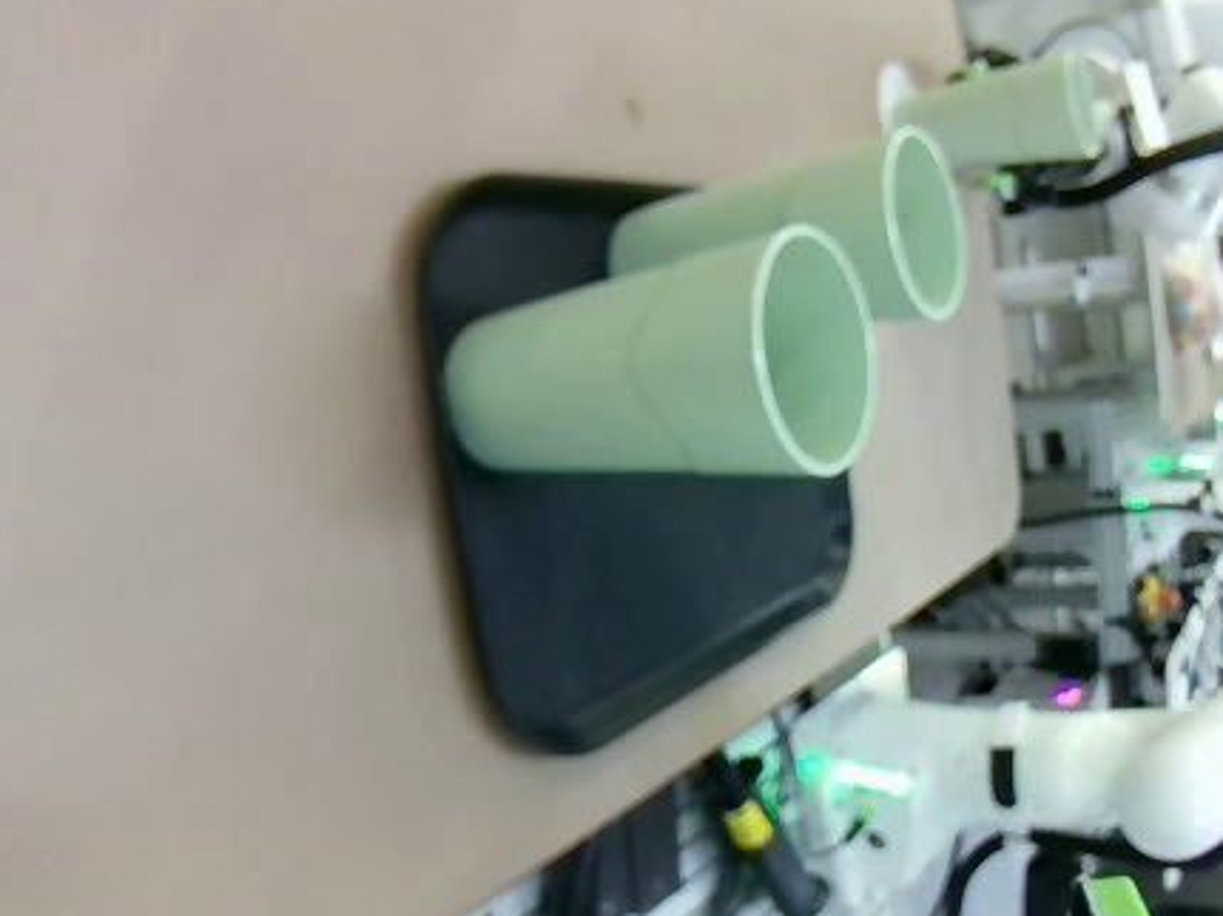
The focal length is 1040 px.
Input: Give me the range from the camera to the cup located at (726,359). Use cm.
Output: 32.5
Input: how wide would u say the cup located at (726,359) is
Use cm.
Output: 7.2
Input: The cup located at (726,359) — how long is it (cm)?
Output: 17.0
